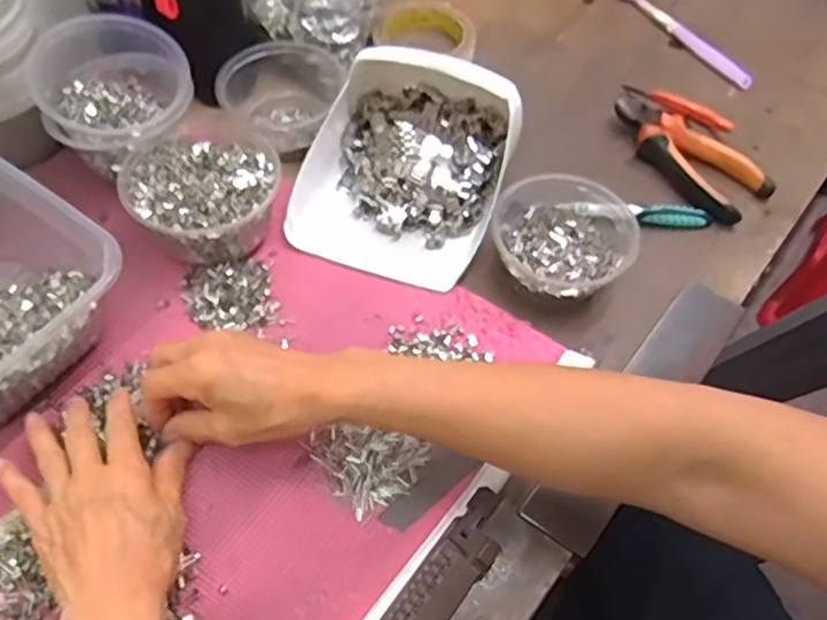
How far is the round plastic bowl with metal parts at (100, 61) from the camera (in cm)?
54.8
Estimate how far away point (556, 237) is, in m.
0.517
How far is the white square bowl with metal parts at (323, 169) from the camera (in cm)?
55.5
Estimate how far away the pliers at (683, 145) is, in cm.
61.3
